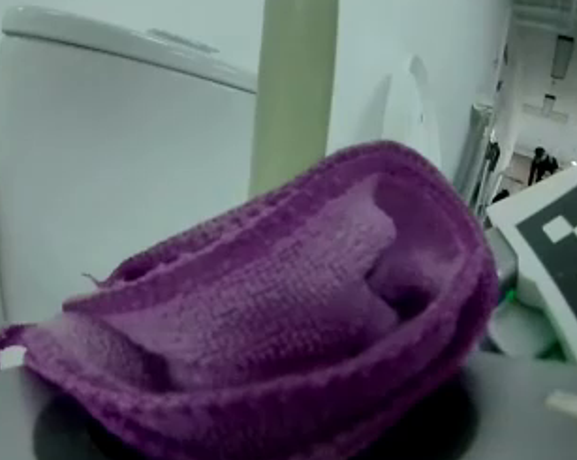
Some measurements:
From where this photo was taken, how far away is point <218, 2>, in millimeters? roughly 417 millimeters
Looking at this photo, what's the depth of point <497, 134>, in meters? roughly 2.004 meters
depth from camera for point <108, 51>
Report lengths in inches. roughly 7.2 inches
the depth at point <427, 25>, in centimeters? roughly 98.2 centimeters
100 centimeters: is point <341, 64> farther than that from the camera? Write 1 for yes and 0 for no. 0
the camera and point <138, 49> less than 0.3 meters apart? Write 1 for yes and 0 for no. 1
